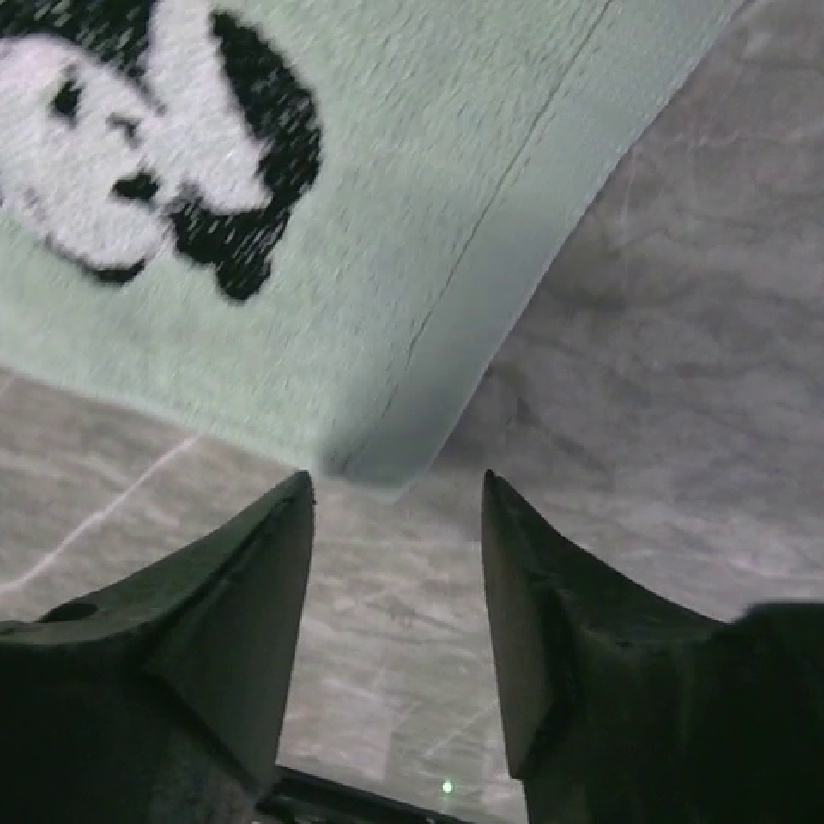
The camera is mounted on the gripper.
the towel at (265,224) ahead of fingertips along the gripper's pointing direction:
2 centimeters
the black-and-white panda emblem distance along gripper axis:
2 centimeters
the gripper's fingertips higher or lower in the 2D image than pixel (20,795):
Higher
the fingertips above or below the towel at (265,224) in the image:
Below
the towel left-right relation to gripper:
Left
